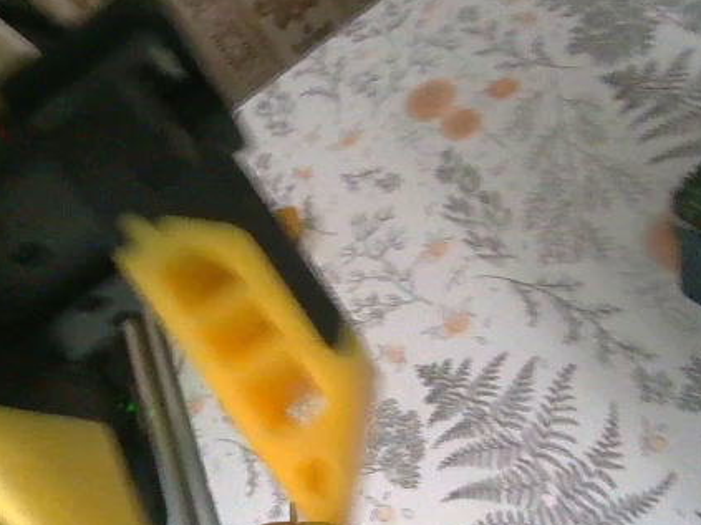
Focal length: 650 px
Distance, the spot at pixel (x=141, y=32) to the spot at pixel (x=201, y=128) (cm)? ~2.5 cm
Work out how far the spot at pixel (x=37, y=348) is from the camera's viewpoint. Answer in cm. ~14.4 cm
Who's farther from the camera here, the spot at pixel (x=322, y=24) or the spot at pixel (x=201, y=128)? the spot at pixel (x=322, y=24)
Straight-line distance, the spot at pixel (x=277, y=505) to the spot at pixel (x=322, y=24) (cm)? ~49.5 cm
